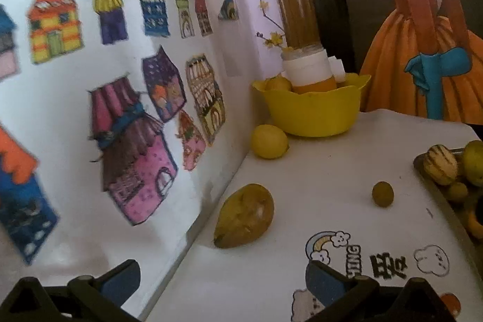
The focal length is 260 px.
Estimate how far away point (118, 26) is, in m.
0.156
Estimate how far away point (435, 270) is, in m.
0.175
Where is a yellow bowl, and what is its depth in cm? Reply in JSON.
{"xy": [326, 114], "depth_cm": 37.7}
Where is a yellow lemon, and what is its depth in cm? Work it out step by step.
Position in the image: (269, 142)
Opposite edges: (251, 141), (288, 141)
Apparent size = 288 - 251 = 37 px
True size ~ 5.8 cm
Depth = focal length * true size / apparent size = 260 * 5.8 / 37 = 40.8 cm
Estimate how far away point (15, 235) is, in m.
0.110
